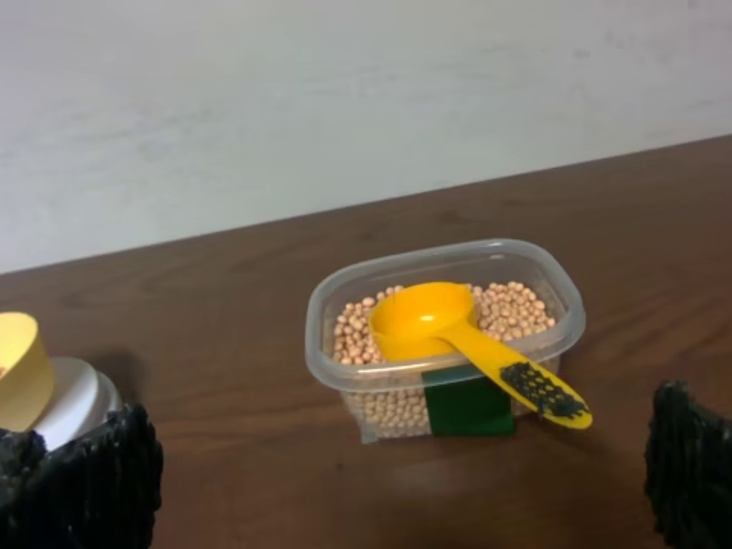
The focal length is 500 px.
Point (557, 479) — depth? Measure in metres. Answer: It's 0.261 metres away.
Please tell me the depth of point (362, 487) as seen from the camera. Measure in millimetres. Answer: About 283 millimetres.
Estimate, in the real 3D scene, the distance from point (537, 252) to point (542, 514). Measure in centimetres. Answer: About 15.6 centimetres.
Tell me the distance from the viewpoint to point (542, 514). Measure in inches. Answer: Close to 9.7 inches.
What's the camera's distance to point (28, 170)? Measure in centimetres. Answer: Roughly 57.3 centimetres from the viewpoint.
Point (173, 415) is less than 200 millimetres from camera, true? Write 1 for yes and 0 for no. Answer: 0
